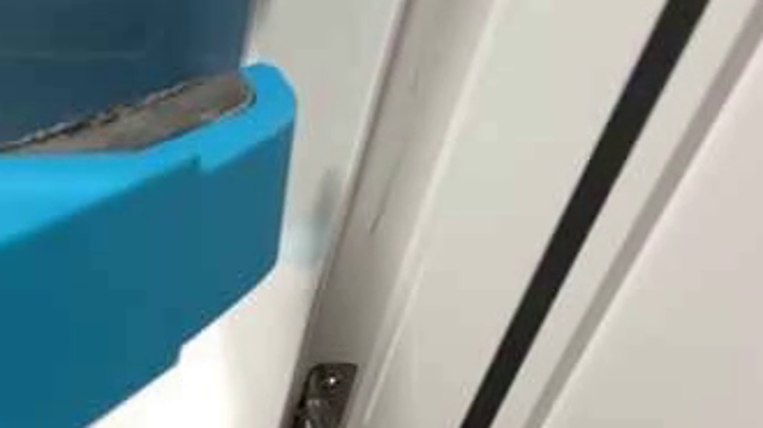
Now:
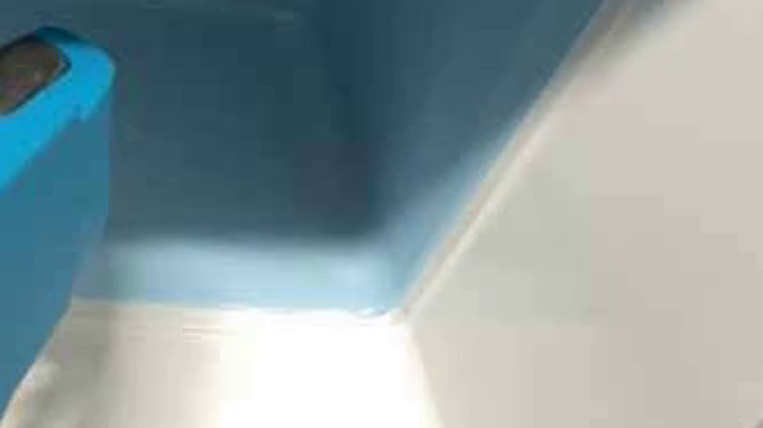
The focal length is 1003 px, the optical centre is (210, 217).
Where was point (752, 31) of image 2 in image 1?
out of view
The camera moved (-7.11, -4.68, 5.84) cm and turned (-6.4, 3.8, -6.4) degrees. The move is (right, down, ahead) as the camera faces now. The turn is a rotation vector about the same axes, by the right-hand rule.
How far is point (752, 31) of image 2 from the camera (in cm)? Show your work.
Match in image 1: out of view, so can't triangulate
Depth by eye: about 16.1 cm
